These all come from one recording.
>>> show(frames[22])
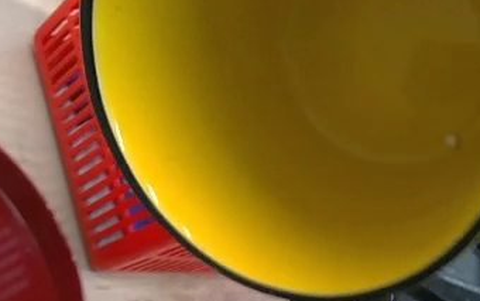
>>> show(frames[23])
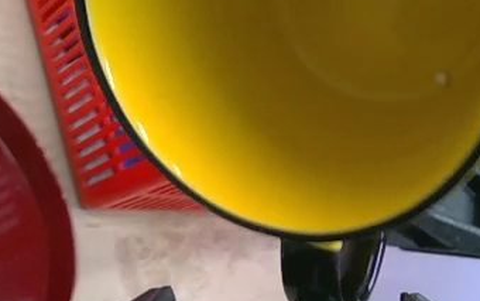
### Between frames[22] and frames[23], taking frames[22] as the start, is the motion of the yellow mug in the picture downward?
No

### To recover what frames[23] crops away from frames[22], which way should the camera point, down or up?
Up

